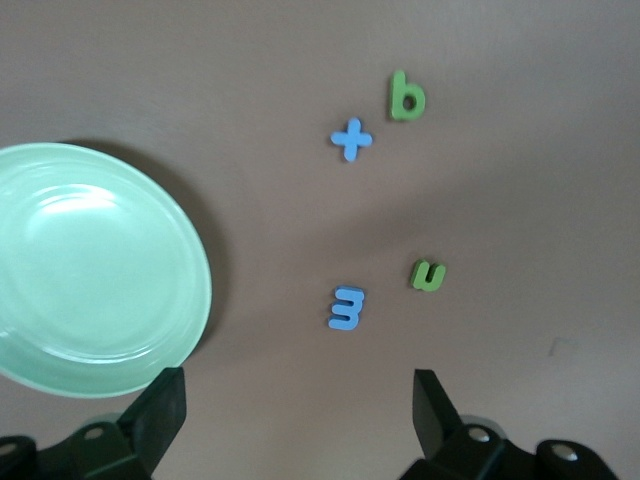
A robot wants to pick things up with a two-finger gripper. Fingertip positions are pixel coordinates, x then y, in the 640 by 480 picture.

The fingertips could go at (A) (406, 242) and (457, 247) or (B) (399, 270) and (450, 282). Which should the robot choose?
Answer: B

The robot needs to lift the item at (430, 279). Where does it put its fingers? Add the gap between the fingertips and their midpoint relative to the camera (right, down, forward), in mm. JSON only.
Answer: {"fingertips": [[400, 268], [451, 279]], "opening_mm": 45, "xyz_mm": [86, 25, 322]}

